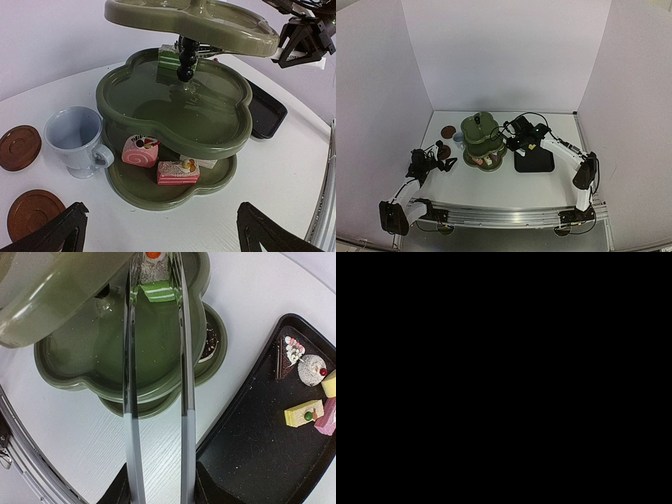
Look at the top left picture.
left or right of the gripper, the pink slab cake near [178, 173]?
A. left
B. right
B.
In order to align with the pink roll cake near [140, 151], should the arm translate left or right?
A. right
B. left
B.
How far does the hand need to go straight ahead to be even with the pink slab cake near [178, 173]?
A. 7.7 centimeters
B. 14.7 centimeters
B.
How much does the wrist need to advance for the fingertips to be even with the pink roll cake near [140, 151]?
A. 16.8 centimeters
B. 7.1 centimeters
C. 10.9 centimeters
A.
